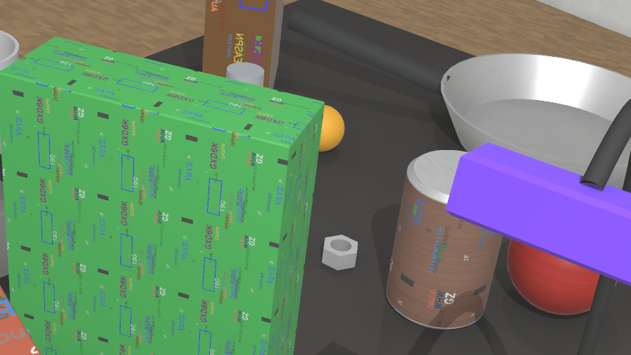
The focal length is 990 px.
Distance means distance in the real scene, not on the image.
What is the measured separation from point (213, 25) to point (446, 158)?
11.28 inches

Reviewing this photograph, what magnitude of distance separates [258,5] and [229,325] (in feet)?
1.280

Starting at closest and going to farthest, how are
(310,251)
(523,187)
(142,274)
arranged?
(523,187) < (142,274) < (310,251)

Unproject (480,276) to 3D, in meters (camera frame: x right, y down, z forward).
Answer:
(0.114, 0.068, 0.687)

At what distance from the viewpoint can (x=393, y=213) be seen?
83.6 centimetres

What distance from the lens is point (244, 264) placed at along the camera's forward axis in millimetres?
534

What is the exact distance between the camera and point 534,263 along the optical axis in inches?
27.67

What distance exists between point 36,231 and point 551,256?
1.148ft

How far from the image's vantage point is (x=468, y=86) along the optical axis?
1.019m

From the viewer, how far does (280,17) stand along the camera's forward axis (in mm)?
994

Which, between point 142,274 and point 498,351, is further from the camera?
point 498,351

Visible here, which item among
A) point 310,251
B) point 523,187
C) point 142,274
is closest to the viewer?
point 523,187

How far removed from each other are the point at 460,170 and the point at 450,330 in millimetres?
370

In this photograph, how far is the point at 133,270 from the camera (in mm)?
561

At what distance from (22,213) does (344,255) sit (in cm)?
26.5

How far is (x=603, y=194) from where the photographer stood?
344 millimetres

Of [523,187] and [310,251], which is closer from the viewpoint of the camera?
[523,187]

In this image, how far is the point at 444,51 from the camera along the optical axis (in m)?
1.154

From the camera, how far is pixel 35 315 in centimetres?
60.3

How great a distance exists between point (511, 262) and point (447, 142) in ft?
0.828

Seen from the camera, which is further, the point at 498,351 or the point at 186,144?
the point at 498,351

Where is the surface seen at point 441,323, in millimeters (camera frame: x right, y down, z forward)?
(89, 103, 699)

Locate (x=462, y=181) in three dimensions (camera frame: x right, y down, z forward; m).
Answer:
(0.053, 0.001, 0.358)
